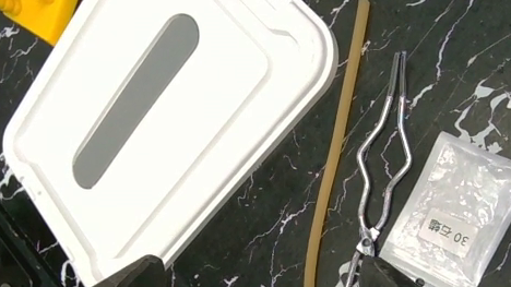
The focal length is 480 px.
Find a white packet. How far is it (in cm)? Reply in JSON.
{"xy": [461, 207], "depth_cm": 27.9}
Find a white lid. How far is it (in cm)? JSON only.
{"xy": [188, 8], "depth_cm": 34.8}
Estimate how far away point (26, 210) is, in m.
0.459
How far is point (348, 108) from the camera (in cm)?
30.8
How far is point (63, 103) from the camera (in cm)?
40.9
